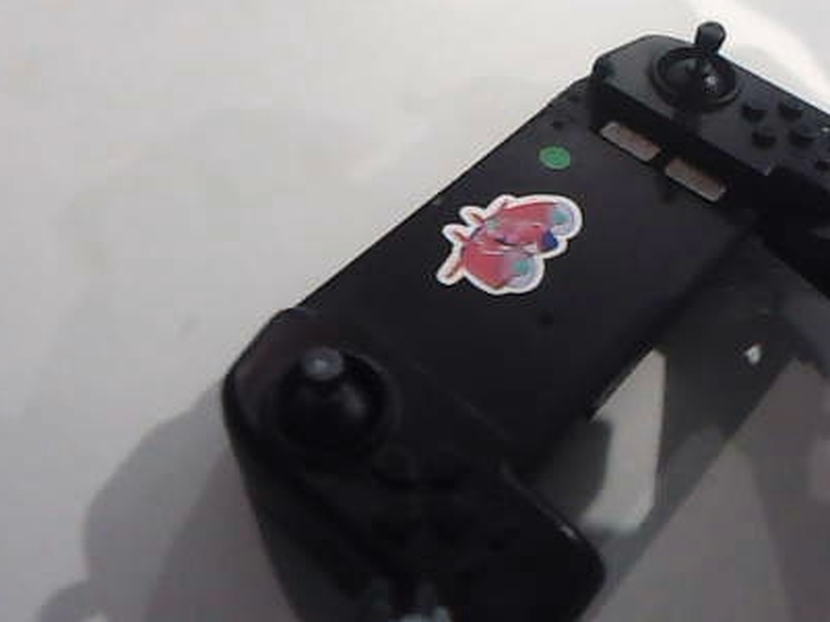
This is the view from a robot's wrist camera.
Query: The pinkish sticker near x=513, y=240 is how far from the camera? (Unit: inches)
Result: 11.1 in
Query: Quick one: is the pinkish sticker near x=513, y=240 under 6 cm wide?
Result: Yes
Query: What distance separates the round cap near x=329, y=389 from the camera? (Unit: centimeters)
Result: 22.4 cm
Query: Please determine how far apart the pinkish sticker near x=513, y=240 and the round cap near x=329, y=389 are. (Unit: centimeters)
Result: 8.2 cm
